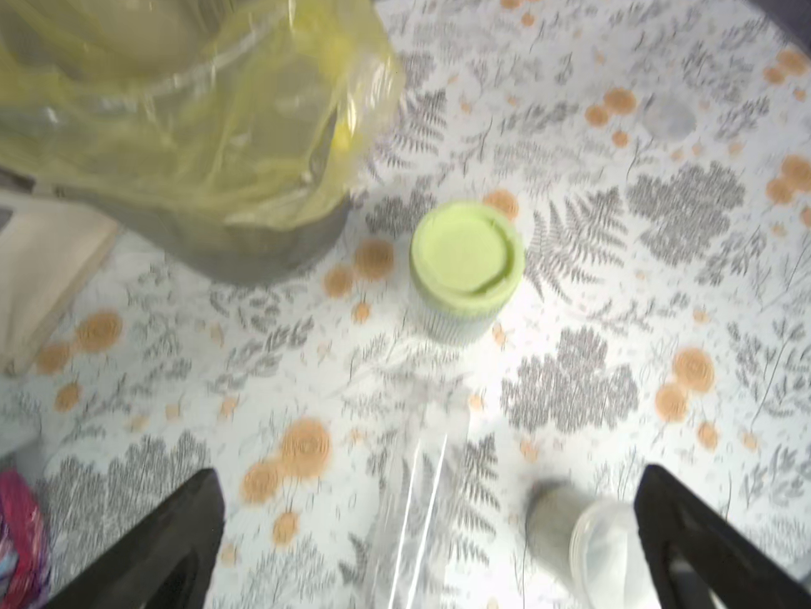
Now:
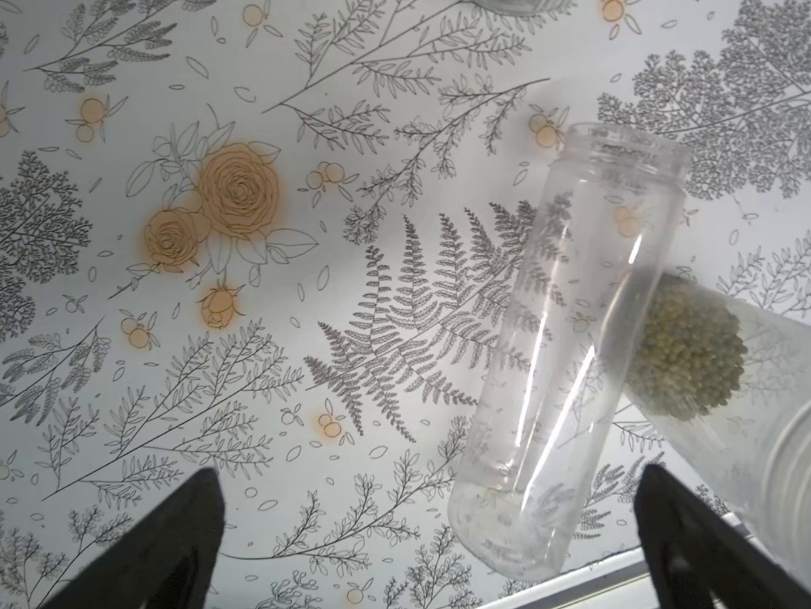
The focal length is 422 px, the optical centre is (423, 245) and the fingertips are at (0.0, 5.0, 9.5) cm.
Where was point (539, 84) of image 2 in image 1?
[469, 376]
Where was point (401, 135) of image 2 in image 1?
[398, 408]
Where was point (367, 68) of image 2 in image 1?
[380, 372]
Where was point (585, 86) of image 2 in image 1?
[493, 375]
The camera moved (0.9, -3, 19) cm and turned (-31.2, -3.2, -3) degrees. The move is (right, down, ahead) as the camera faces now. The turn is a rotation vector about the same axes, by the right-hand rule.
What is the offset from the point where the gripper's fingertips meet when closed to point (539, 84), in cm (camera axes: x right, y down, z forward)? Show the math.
Same point in image 1: (469, 376)
Lens distortion: small, but non-square pixels can throw off triangulation
Depth ≈ 20.3 cm
Right of the camera ≈ 5.6 cm
Down from the camera ≈ -7.3 cm
From the fingertips = (right, down, depth) - fingertips = (5.6, -7.3, 20.3) - (0.0, 5.0, 9.5) = (5.6, -12.3, 10.8) cm
Is that point where the fingertips would close? no
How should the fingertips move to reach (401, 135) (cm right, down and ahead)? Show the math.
Same point in image 1: (398, 408)
Lens distortion: small, but non-square pixels can throw off triangulation
Depth ≈ 20.6 cm
Right of the camera ≈ -1.1 cm
Down from the camera ≈ -5.0 cm
From the fingertips = (right, down, depth) - fingertips = (-1.1, -5.0, 20.6) - (0.0, 5.0, 9.5) = (-1.1, -10.0, 11.1) cm
Is that point where the fingertips would close? no
